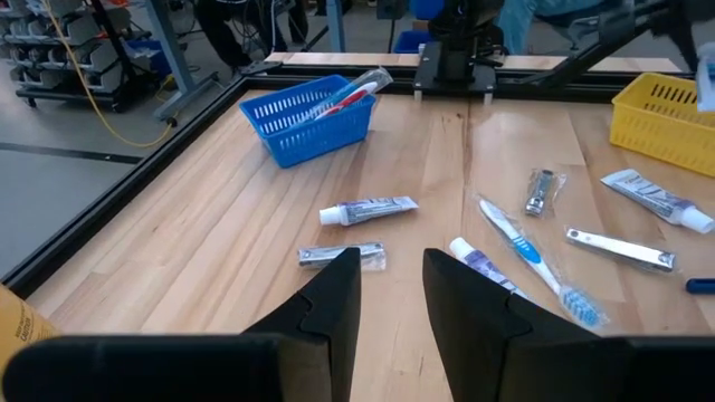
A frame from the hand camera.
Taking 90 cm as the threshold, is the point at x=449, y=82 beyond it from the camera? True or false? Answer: False
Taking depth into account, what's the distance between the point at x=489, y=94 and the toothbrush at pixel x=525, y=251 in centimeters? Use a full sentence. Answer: The distance separating the point at x=489, y=94 and the toothbrush at pixel x=525, y=251 is roughly 30.1 cm.
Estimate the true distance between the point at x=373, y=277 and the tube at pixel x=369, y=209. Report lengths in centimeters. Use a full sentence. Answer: The direct distance between the point at x=373, y=277 and the tube at pixel x=369, y=209 works out to 7.6 cm.
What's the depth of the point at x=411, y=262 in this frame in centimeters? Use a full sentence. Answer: From the viewpoint of this photo, the point at x=411, y=262 is 33.3 cm away.
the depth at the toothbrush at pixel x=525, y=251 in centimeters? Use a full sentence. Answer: In camera coordinates, the toothbrush at pixel x=525, y=251 has a depth of 32.8 cm.
